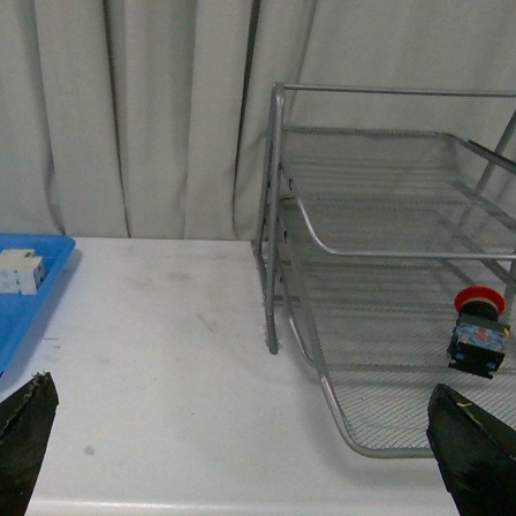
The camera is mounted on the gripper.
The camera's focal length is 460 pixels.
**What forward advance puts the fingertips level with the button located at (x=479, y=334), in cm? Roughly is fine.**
Estimated 21 centimeters.

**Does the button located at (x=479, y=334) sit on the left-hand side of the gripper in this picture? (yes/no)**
no

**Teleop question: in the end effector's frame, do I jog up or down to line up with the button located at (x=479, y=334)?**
Go down.

